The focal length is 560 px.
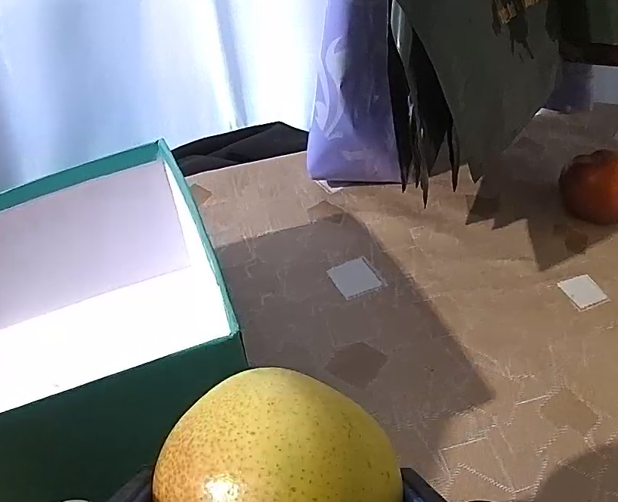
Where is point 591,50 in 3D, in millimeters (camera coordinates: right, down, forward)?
(217, -163, 381)

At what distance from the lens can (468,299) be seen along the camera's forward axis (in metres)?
0.377

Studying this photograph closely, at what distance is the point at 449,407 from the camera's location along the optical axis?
306mm

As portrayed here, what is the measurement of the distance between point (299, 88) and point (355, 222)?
25.3 cm

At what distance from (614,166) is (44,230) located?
0.441 meters

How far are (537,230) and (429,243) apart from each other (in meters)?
0.094

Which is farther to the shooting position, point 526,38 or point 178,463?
point 526,38

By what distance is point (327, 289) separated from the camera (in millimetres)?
398

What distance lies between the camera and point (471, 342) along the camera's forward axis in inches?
13.64

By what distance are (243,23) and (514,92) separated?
353 millimetres

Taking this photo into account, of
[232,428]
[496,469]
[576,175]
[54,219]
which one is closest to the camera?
[232,428]

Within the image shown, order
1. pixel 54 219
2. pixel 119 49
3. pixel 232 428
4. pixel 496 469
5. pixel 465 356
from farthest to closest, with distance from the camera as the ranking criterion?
pixel 119 49 → pixel 54 219 → pixel 465 356 → pixel 496 469 → pixel 232 428

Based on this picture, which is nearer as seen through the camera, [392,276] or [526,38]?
[526,38]

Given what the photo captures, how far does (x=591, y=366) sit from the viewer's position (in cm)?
32.0

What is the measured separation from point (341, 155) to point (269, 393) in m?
0.377

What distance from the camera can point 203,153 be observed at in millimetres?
651

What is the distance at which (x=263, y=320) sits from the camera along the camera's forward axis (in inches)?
14.88

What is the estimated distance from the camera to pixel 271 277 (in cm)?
41.2

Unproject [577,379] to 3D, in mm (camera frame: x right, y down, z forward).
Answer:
(167, 73, 313)

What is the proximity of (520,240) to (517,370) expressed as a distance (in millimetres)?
138

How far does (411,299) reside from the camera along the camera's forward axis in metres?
0.381

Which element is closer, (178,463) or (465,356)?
(178,463)

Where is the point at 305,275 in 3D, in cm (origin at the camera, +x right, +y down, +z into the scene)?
(-0.2, 1.8, 41.1)
